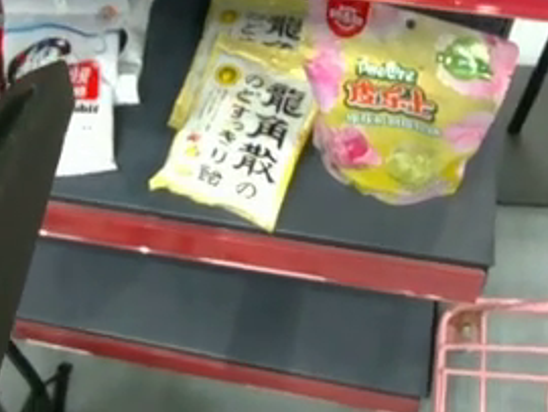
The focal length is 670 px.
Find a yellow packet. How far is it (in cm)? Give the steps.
Position in the image: (242, 136)
Edges: (192, 108), (301, 148)
Size in pixels = √((301 - 192)² + (148 - 108)²) = 116 px
Real size ≈ 11.7 cm
Depth = focal length × real size / size in pixels = 670 × 11.7 / 116 = 67.6 cm
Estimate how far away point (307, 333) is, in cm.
97.8
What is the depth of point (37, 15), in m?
0.722
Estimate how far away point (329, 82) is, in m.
0.565
